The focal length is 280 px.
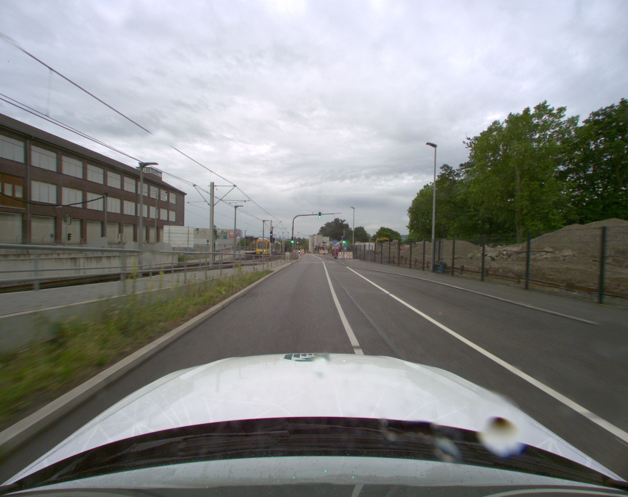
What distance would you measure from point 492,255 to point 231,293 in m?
32.7

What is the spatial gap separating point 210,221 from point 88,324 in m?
21.1

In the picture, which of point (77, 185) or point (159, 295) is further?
point (77, 185)

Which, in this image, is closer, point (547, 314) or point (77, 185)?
point (547, 314)

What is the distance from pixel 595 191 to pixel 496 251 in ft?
62.2

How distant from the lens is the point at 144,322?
191 inches

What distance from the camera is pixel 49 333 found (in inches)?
148

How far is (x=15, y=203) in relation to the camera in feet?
105

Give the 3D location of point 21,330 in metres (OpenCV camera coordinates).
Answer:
(-3.82, 1.06, 3.46)

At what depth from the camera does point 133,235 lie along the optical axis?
53360mm

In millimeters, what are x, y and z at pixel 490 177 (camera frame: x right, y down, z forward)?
(24665, -9807, 40047)

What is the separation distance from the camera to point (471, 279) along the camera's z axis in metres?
13.4

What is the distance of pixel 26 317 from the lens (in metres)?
3.52

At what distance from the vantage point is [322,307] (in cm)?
727

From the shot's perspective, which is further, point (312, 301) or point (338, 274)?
point (338, 274)

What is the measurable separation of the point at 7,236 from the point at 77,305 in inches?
1677

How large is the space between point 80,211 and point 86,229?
122 inches

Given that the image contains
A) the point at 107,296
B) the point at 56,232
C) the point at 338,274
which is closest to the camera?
the point at 107,296

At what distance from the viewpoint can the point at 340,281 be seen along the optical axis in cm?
1267

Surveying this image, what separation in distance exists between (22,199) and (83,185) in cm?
912

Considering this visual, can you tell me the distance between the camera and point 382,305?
7.31 meters

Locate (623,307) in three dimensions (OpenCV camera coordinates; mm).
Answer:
(7754, 1458, 7308)

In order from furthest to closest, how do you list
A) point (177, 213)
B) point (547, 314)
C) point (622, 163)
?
point (177, 213), point (622, 163), point (547, 314)
